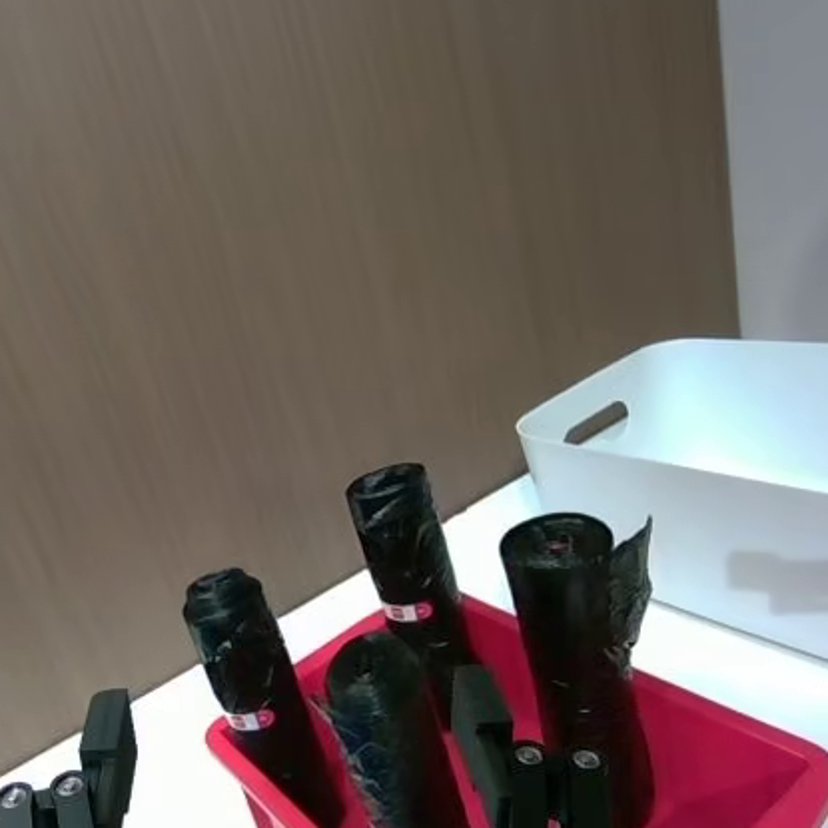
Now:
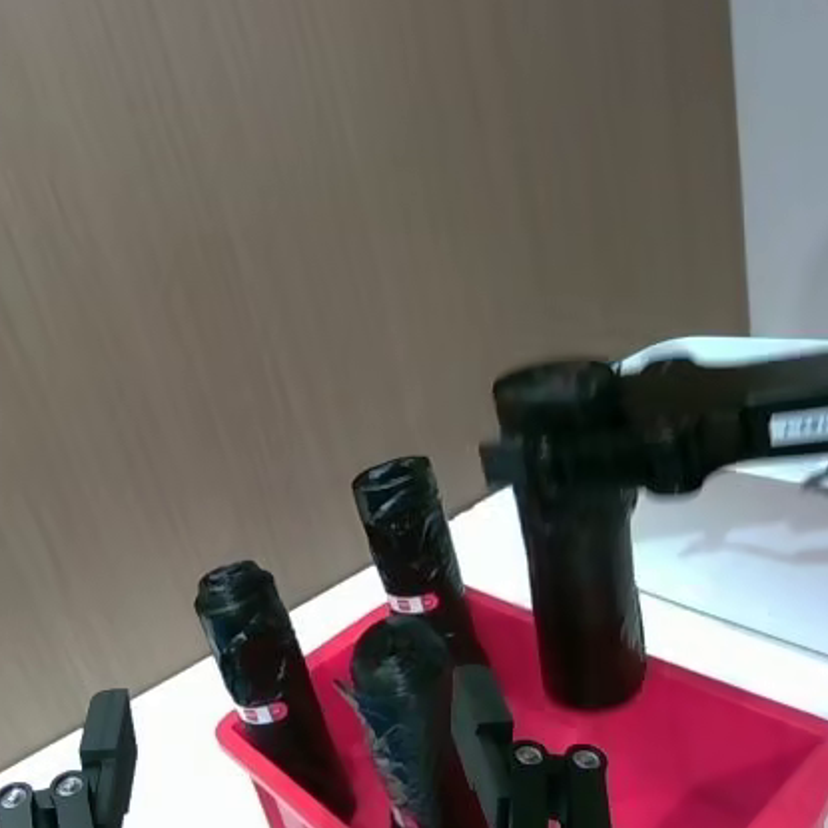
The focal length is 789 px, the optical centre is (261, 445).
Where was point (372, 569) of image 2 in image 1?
[366, 574]
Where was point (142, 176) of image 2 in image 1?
[133, 181]
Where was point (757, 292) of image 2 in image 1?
[747, 293]
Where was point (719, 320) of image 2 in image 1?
[710, 321]
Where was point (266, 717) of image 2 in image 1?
[253, 724]
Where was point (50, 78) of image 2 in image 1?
[40, 84]
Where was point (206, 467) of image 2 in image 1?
[199, 473]
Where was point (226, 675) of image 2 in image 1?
[214, 682]
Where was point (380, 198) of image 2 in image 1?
[371, 202]
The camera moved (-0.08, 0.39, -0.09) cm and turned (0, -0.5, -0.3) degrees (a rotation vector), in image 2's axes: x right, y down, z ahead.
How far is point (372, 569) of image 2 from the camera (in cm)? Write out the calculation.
In image 1: (366, 574)
Lens distortion: small
Corrected for the turn = (366, 574) rotated by (0, 0.5, 0.3) degrees = (372, 575)
Disparity in y = 575 - 569 = 6 px, too small to triangulate
Depth by eye ≈ 67.8 cm
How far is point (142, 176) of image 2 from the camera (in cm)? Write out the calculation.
In image 1: (133, 181)
Lens distortion: small
Corrected for the turn = (133, 181) rotated by (0, 0.5, 0.3) degrees = (141, 181)
Disparity in y = 181 - 176 = 5 px, too small to triangulate
Depth by eye ≈ 53.2 cm
